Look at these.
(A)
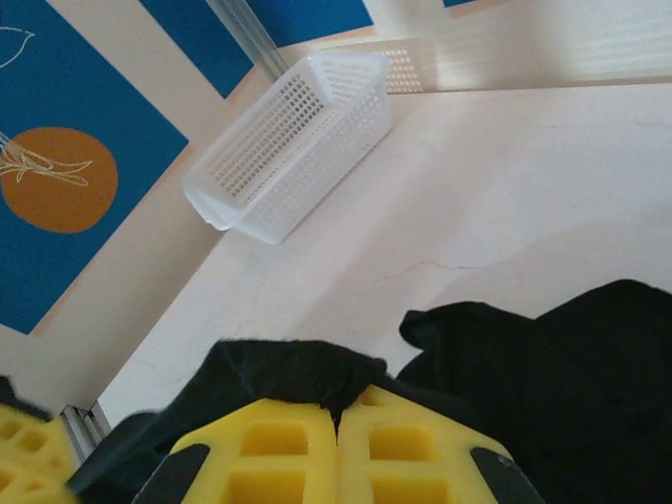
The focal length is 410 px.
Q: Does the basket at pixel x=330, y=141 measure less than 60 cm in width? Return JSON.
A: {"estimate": true}
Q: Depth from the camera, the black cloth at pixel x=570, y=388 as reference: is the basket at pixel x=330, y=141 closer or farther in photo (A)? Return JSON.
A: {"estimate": "farther"}
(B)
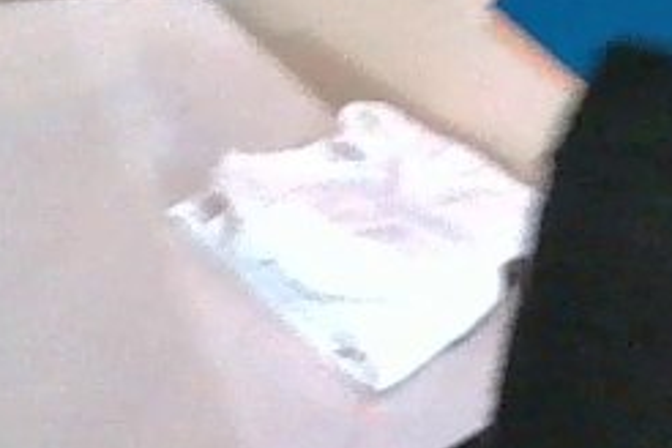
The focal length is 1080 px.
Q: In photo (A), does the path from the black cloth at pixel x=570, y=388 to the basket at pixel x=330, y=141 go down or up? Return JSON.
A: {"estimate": "up"}
